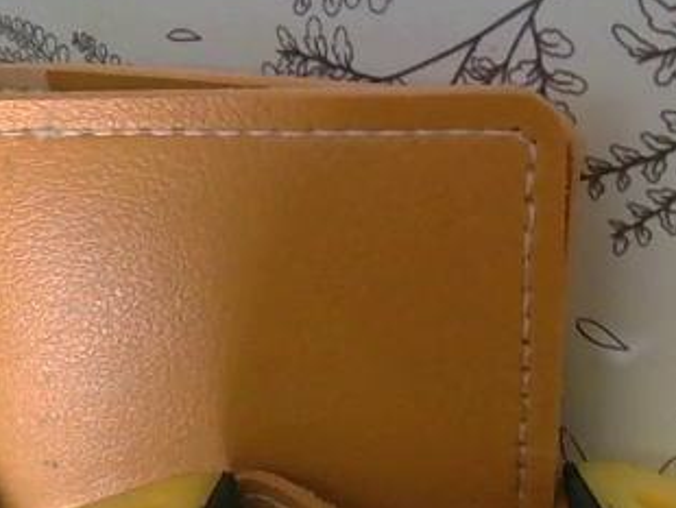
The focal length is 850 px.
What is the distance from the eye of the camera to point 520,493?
85 millimetres

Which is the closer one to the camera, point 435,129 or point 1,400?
point 435,129

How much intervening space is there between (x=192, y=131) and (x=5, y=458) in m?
0.047

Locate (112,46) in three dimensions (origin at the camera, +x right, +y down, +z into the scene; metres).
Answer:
(-0.028, -0.026, 0.107)

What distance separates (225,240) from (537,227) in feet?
0.093

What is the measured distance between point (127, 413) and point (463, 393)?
35mm

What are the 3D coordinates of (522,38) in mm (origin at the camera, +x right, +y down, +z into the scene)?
(18, -21, 79)

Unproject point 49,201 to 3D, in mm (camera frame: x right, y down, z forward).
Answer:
(-27, -5, 82)

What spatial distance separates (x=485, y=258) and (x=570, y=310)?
0.019m

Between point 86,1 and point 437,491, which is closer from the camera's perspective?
point 437,491

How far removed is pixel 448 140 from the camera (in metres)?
0.072

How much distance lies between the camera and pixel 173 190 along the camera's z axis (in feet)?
0.259

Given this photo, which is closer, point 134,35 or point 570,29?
point 570,29

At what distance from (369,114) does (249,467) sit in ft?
0.131

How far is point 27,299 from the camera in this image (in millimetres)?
88

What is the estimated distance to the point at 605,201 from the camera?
0.082 metres

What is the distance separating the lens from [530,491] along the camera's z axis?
85 mm

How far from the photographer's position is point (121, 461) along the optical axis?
0.094 meters

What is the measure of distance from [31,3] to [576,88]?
0.072 m

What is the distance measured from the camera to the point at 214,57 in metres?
0.099

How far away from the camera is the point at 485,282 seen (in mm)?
76
